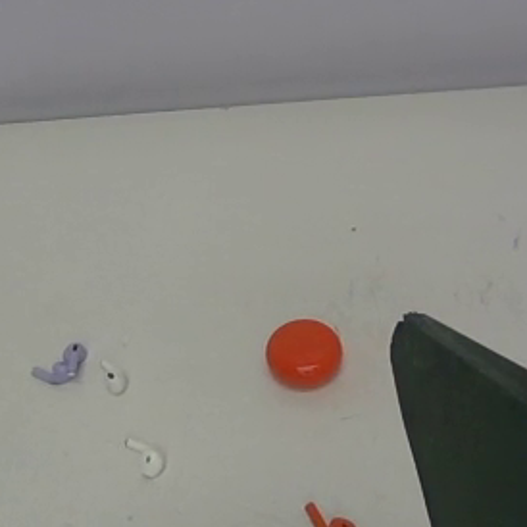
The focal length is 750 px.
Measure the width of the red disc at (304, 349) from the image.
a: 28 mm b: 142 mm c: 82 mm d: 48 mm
d: 48 mm
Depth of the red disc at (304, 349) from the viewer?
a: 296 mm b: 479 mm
b: 479 mm
